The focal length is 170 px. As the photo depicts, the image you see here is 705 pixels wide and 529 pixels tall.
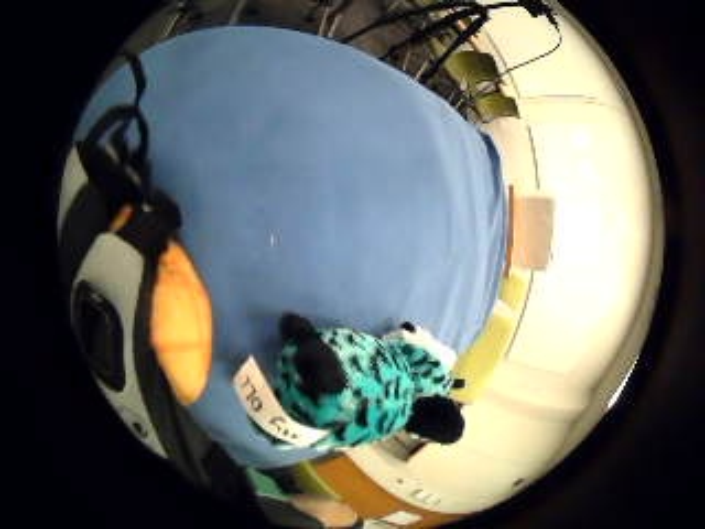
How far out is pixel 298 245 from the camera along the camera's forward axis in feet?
0.274

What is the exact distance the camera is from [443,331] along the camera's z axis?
0.204m

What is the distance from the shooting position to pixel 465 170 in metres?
0.174

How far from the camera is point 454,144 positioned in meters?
0.153

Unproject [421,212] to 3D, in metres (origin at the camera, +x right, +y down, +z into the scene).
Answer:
(0.054, -0.036, 0.133)

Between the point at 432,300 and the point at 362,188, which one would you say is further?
the point at 432,300

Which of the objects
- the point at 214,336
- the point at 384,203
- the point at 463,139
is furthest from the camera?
the point at 463,139

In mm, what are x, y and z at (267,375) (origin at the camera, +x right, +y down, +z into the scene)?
(-58, 78, 82)

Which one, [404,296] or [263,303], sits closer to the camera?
[263,303]

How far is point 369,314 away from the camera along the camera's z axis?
0.119 m

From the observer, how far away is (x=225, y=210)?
6.1cm

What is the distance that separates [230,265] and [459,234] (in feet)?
0.706

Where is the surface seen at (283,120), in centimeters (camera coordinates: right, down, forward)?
(-3.9, -6.9, 6.5)

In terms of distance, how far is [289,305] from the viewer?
0.086 meters

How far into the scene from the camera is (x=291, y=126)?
2.71 inches

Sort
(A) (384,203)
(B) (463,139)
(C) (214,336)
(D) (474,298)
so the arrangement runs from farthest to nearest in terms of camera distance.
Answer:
(D) (474,298) > (B) (463,139) > (A) (384,203) > (C) (214,336)

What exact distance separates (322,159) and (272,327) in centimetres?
9.7

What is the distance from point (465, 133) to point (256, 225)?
27.2 centimetres

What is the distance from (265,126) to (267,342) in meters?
0.116

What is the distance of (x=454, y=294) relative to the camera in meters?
0.199

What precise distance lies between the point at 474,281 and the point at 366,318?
0.731 feet

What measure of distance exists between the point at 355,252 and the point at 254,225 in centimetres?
5.9

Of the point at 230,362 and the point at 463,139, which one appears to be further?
the point at 463,139
